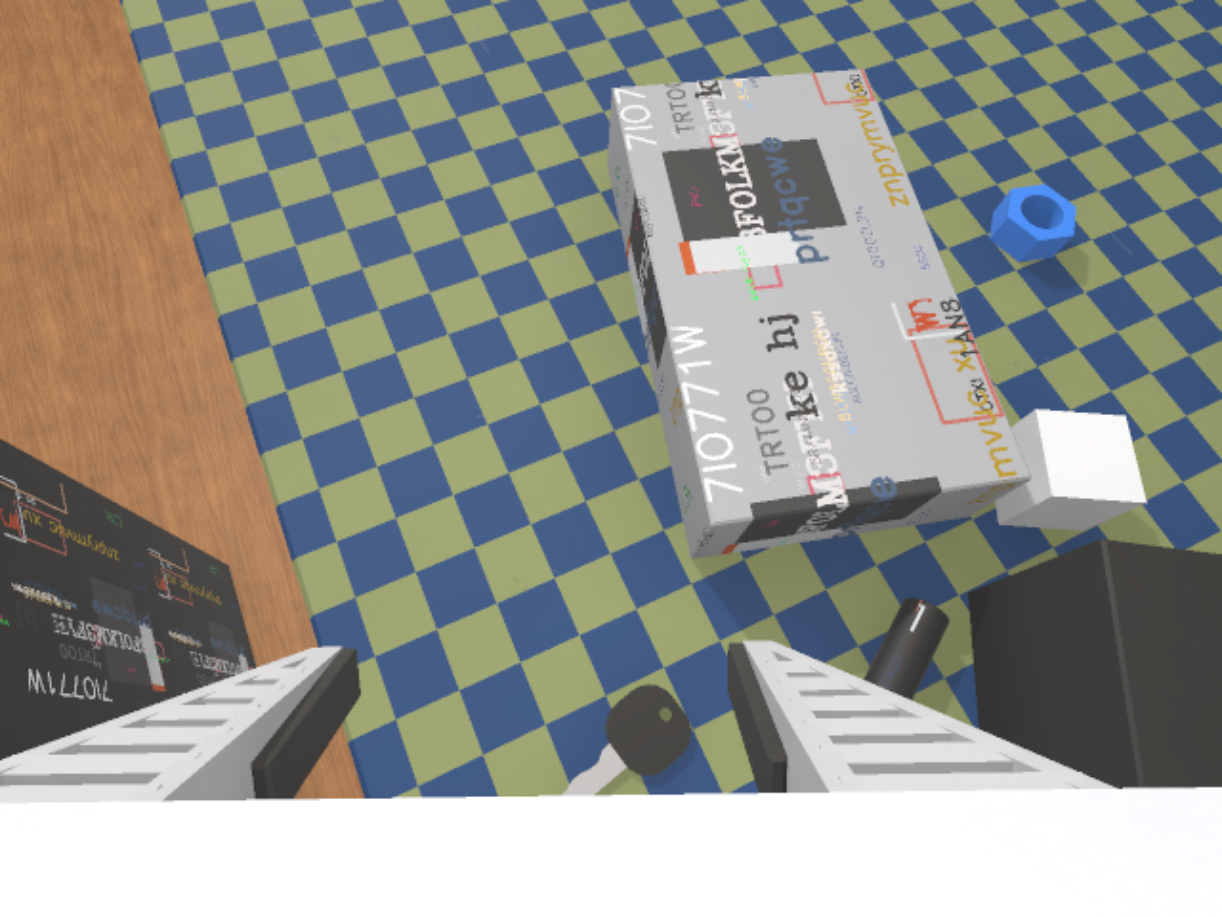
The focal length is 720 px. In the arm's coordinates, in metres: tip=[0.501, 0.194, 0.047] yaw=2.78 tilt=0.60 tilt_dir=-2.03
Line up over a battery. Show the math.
Battery: pixel (907, 648)
Spot straight below the gripper: (557, 715)
Offset right in the picture ≈ 0.104 m
Offset up in the picture ≈ 0.017 m
Picture right, in the arm's axes = (cos(yaw), sin(yaw)) = (cos(2.78), sin(2.78)) = (-0.935, 0.354)
Picture up, in the arm's axes = (-sin(yaw), cos(yaw)) = (-0.354, -0.935)
Move = offset right · picture right + offset up · picture up = 0.104 · (-0.935, 0.354) + 0.017 · (-0.354, -0.935) = (-0.103, 0.021) m
Target = tip + move = (0.501, 0.194) + (-0.103, 0.021) = (0.398, 0.215) m
Length of the move = √((-0.103)² + 0.021²) = 0.105 m
Lined up before the move (within 0.02 m)? 0.105 ≥ 0.02, so no
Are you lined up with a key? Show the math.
Key: pixel (636, 740)
Spot straight below the gripper: (557, 715)
Offset right in the picture ≈ 0.023 m
Offset up in the picture ≈ -0.007 m
Picture right, in the arm's axes = (cos(yaw), sin(yaw)) = (cos(2.78), sin(2.78)) = (-0.935, 0.354)
Picture up, in the arm's axes = (-sin(yaw), cos(yaw)) = (-0.354, -0.935)
Move = offset right · picture right + offset up · picture up = 0.023 · (-0.935, 0.354) + (-0.007) · (-0.354, -0.935) = (-0.019, 0.015) m
Target = tip + move = (0.501, 0.194) + (-0.019, 0.015) = (0.482, 0.209) m
Length of the move = √((-0.019)² + 0.015²) = 0.024 m
Lined up (within 0.02 m)? 0.024 ≥ 0.02, so no
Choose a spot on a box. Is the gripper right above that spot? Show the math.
Box: pixel (799, 316)
Spot straight below the gripper: (557, 715)
Offset right in the picture ≈ 0.075 m
Offset up in the picture ≈ 0.116 m
Picture right, in the arm's axes = (cos(yaw), sin(yaw)) = (cos(2.78), sin(2.78)) = (-0.935, 0.354)
Picture up, in the arm's axes = (-sin(yaw), cos(yaw)) = (-0.354, -0.935)
Move = offset right · picture right + offset up · picture up = 0.075 · (-0.935, 0.354) + 0.116 · (-0.354, -0.935) = (-0.111, -0.082) m
Target = tip + move = (0.501, 0.194) + (-0.111, -0.082) = (0.390, 0.112) m
Length of the move = √((-0.111)² + (-0.082)²) = 0.138 m
Lined up (within 0.02 m)? 0.138 ≥ 0.02, so no
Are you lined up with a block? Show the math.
Block: pixel (1072, 470)
Spot straight below the gripper: (557, 715)
Offset right in the picture ≈ 0.157 m
Offset up in the picture ≈ 0.067 m
Picture right, in the arm's axes = (cos(yaw), sin(yaw)) = (cos(2.78), sin(2.78)) = (-0.935, 0.354)
Picture up, in the arm's axes = (-sin(yaw), cos(yaw)) = (-0.354, -0.935)
Move = offset right · picture right + offset up · picture up = 0.157 · (-0.935, 0.354) + 0.067 · (-0.354, -0.935) = (-0.171, -0.007) m
Target = tip + move = (0.501, 0.194) + (-0.171, -0.007) = (0.330, 0.187) m
Length of the move = √((-0.171)² + (-0.007)²) = 0.171 m
Lined up (within 0.02 m)? 0.171 ≥ 0.02, so no
